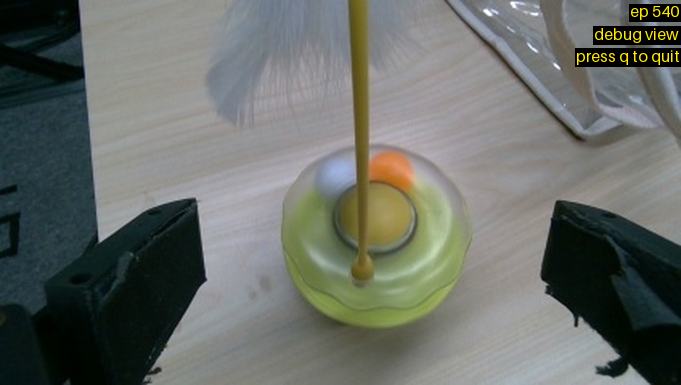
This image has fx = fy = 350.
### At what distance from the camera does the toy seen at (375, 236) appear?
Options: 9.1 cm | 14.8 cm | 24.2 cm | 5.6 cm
14.8 cm

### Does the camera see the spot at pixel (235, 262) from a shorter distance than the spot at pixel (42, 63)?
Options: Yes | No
Yes

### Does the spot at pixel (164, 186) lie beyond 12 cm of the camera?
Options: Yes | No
Yes

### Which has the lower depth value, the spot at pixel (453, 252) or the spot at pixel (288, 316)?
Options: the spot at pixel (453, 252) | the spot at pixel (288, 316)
the spot at pixel (453, 252)

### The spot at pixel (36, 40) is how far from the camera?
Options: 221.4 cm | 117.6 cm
117.6 cm

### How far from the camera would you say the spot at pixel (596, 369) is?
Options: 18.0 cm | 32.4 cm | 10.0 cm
18.0 cm

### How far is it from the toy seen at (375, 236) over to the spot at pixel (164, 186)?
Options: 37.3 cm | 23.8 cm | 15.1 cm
15.1 cm

